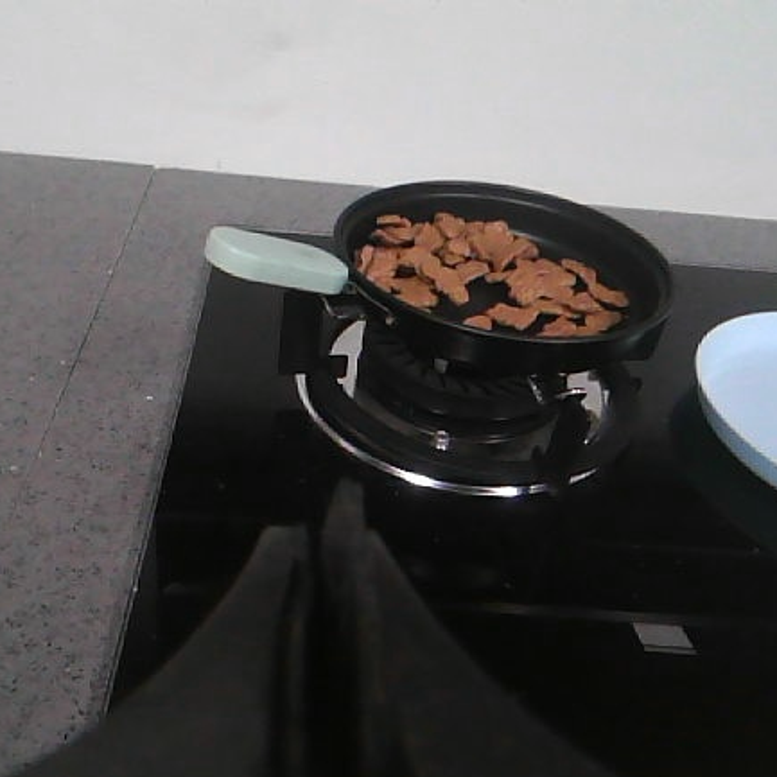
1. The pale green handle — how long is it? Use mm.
61 mm
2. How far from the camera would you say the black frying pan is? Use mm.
481 mm
